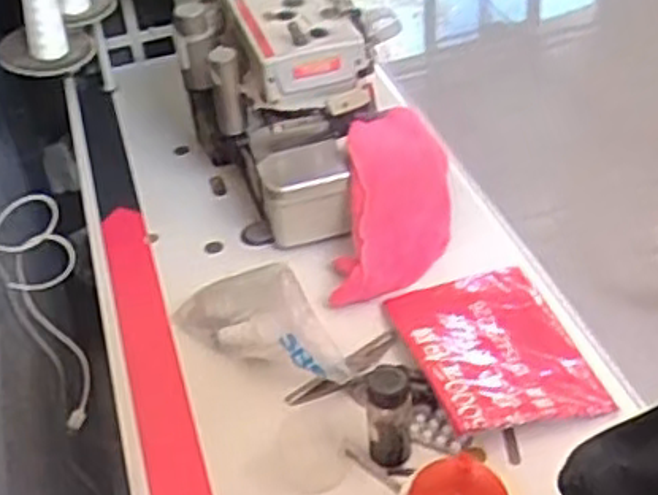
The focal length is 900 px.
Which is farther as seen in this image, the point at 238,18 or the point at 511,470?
the point at 238,18

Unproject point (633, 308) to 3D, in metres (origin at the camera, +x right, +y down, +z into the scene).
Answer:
(0.702, 0.140, 2.125)

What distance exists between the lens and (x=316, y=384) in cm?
98.8

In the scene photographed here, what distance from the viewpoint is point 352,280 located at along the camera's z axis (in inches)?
41.65

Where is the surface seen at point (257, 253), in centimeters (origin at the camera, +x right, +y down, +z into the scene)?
(-9.4, 0.7, 118.7)

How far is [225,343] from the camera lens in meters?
1.026

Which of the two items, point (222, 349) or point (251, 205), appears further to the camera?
point (251, 205)

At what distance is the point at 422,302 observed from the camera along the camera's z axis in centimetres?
107.2

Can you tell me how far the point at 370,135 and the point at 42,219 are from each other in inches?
17.61

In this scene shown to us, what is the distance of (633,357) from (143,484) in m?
1.407

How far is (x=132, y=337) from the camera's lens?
1184 millimetres

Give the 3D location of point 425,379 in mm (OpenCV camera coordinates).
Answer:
(103, 142, 977)

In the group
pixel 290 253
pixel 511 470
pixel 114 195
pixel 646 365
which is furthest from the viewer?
pixel 646 365

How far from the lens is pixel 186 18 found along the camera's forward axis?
1.188 metres

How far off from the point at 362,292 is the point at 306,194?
14.2 centimetres

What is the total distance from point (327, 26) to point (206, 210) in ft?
0.997

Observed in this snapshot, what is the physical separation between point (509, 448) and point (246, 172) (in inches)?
21.02

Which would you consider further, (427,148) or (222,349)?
(427,148)

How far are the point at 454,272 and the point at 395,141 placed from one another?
0.181 meters

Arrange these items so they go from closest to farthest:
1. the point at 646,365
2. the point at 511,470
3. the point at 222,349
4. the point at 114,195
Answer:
1. the point at 511,470
2. the point at 222,349
3. the point at 114,195
4. the point at 646,365

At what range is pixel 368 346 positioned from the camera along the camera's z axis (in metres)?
1.020

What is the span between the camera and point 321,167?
1183mm

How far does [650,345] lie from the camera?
6.832 feet
